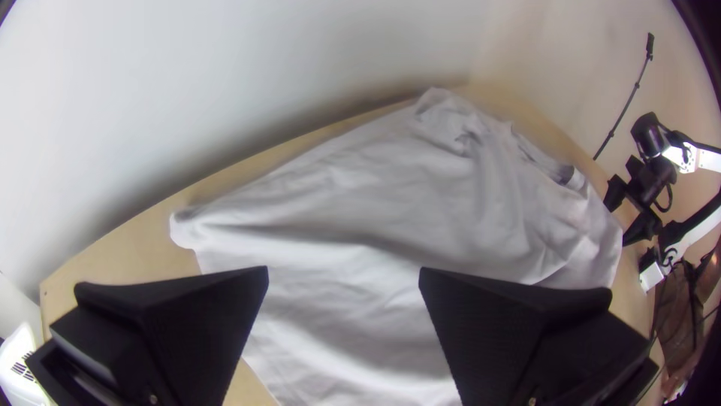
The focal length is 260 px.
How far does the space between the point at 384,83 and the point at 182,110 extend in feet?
1.801

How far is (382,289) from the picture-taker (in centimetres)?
24.6

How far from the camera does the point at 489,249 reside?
0.913 feet

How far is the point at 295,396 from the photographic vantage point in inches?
7.00

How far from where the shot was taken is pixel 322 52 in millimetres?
507

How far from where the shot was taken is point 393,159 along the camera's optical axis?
0.365 m

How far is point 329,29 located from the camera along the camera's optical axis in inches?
18.49

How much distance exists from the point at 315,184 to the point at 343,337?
18.7cm

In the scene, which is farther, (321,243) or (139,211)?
(139,211)

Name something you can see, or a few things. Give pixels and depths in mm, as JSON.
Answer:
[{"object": "shirt", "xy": [360, 219], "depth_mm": 296}]

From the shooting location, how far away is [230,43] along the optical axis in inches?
14.67

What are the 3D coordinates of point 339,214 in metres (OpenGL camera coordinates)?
(-0.003, -0.008, -0.299)

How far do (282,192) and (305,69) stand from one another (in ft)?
1.162

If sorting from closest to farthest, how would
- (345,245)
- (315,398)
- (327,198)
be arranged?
1. (315,398)
2. (345,245)
3. (327,198)

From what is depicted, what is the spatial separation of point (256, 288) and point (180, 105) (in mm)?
465

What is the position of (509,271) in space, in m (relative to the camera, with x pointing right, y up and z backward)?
(0.200, -0.076, -0.256)

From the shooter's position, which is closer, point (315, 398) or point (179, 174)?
point (315, 398)

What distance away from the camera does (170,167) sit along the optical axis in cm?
46.5
